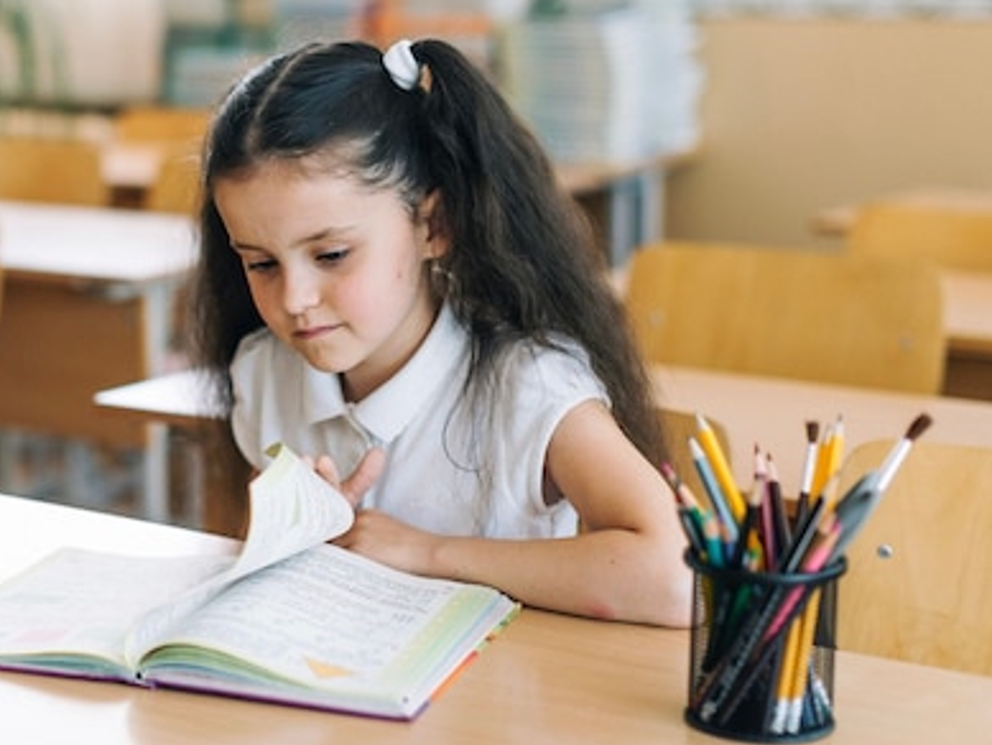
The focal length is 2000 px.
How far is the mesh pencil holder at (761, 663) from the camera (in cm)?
117.9
